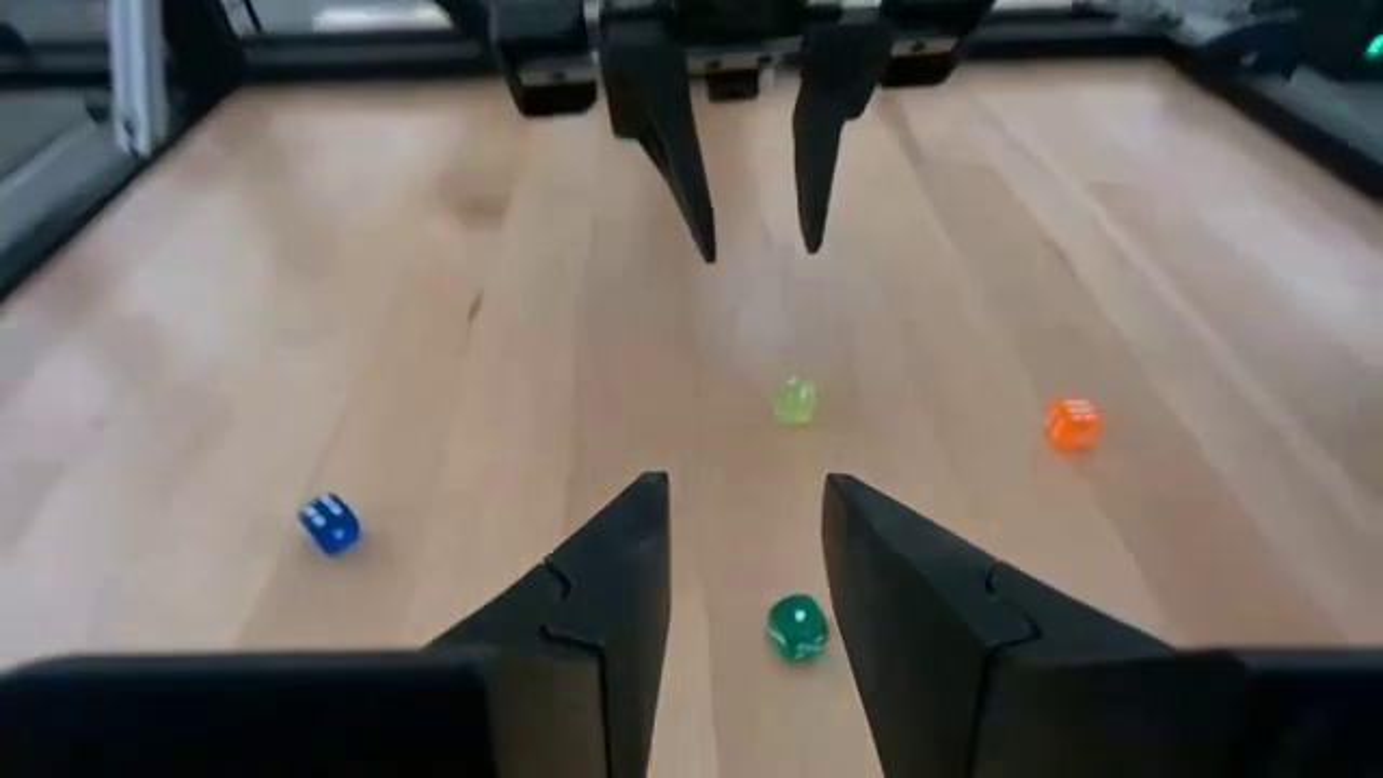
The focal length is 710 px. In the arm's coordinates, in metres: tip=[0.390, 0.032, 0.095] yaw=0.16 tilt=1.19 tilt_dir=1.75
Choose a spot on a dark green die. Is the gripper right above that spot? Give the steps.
Dark green die: pixel (798, 629)
Going straight down, the gripper lands at: (741, 770)
Offset right in the image ≈ 0.018 m
Offset up in the image ≈ 0.035 m
Image right, in the arm's axes = (cos(yaw), sin(yaw)) = (cos(0.16), sin(0.16)) = (0.987, 0.159)
Image up, in the arm's axes = (-sin(yaw), cos(yaw)) = (-0.159, 0.987)
Move = offset right * image right + offset up * image up = 0.018 * (0.987, 0.159) + 0.035 * (-0.159, 0.987) = (0.012, 0.037) m
New position = tip + move = (0.390, 0.032) + (0.012, 0.037) = (0.402, 0.069) m
Length of the move = sqrt(0.012^2 + 0.037^2) = 0.039 m
Lined up (within 0.02 m)? 0.039 >= 0.02, so no
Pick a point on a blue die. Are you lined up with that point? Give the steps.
Blue die: pixel (331, 526)
Going straight down, the gripper lands at: (741, 770)
Offset right in the image ≈ -0.131 m
Offset up in the image ≈ 0.070 m
Image right, in the arm's axes = (cos(yaw), sin(yaw)) = (cos(0.16), sin(0.16)) = (0.987, 0.159)
Image up, in the arm's axes = (-sin(yaw), cos(yaw)) = (-0.159, 0.987)
Move = offset right * image right + offset up * image up = -0.131 * (0.987, 0.159) + 0.070 * (-0.159, 0.987) = (-0.140, 0.048) m
New position = tip + move = (0.390, 0.032) + (-0.140, 0.048) = (0.250, 0.080) m
Length of the move = sqrt((-0.140)^2 + 0.048^2) = 0.148 m
Lined up (within 0.02 m)? 0.148 >= 0.02, so no
